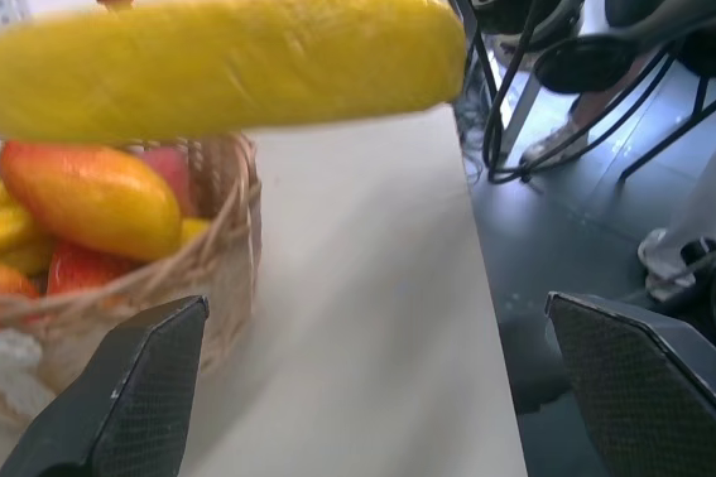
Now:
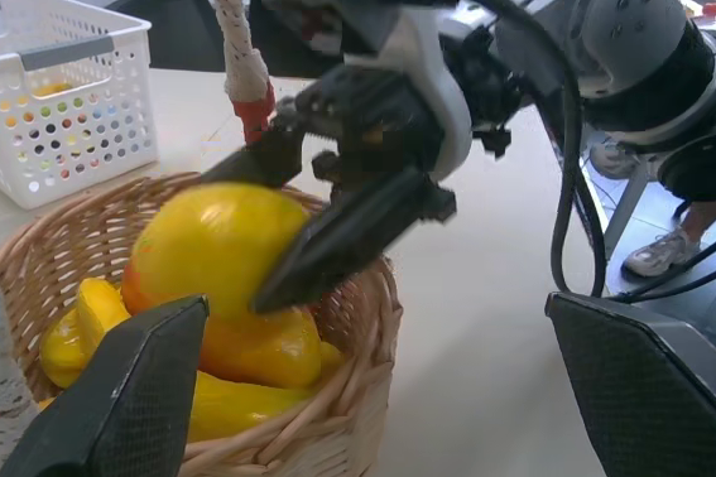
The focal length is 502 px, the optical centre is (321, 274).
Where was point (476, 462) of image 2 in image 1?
[338, 314]
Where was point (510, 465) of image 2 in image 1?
[366, 314]
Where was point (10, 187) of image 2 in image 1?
out of view
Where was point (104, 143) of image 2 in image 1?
out of view
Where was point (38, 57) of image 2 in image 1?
out of view
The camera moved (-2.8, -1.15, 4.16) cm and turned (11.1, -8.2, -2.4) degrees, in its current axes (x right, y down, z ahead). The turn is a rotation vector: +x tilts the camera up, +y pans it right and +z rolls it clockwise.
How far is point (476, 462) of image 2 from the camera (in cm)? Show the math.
Match in image 1: (338, 314)
Lens distortion: small
Corrected for the turn = (338, 314) rotated by (-11.1, 8.2, 2.4) degrees = (409, 419)
Disparity in x = 409 − 476 = -67 px
Pixels from centre = 409 − 321 = 88 px
Depth = (focal length × move right − pixels from centre × move ahead) ÷ disparity = (502 × (-2.8) − 88 × 4.16) ÷ (-67) = (-1405.6 − 366.08) ÷ (-67) = -1771.68 ÷ (-67) = 26.4 cm
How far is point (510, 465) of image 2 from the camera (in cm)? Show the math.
Match in image 1: (366, 314)
Lens distortion: small
Corrected for the turn = (366, 314) rotated by (-11.1, 8.2, 2.4) degrees = (439, 421)
Disparity in x = 439 − 510 = -71 px
Pixels from centre = 439 − 321 = 118 px
Depth = (focal length × move right − pixels from centre × move ahead) ÷ disparity = (502 × (-2.8) − 118 × 4.16) ÷ (-71) = (-1405.6 − 490.88) ÷ (-71) = -1896.48 ÷ (-71) = 26.7 cm
